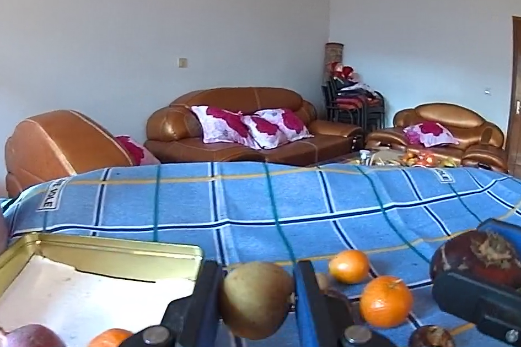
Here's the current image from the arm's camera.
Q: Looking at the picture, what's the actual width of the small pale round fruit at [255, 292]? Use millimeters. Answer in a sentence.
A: The width across the small pale round fruit at [255, 292] works out to 23 mm.
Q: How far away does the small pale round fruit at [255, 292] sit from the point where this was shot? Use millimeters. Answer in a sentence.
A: The picture puts the small pale round fruit at [255, 292] at a depth of 101 mm.
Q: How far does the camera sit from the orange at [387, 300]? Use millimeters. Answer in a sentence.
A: In camera coordinates, the orange at [387, 300] has a depth of 250 mm.
